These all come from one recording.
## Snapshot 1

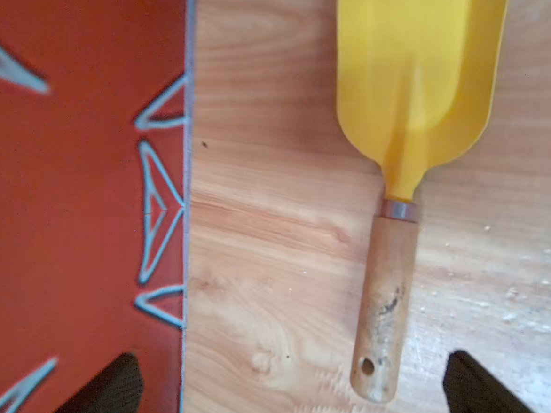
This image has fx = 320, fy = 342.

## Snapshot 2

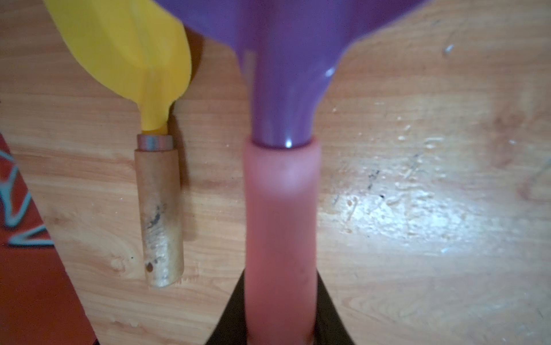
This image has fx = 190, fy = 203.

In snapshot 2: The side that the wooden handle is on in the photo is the left.
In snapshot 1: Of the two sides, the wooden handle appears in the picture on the right.
